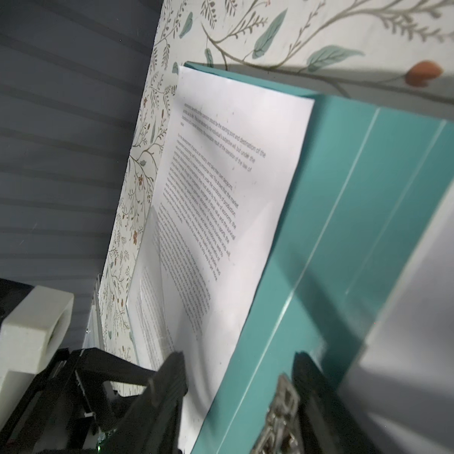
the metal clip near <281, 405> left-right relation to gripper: Right.
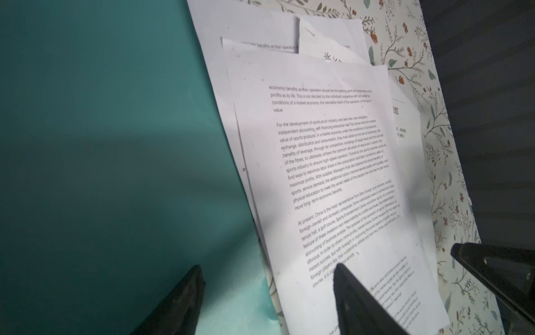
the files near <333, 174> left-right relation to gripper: Right.
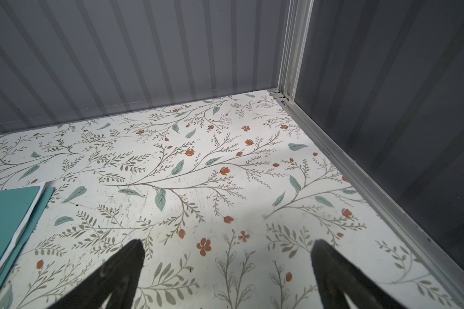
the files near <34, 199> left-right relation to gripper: Left.
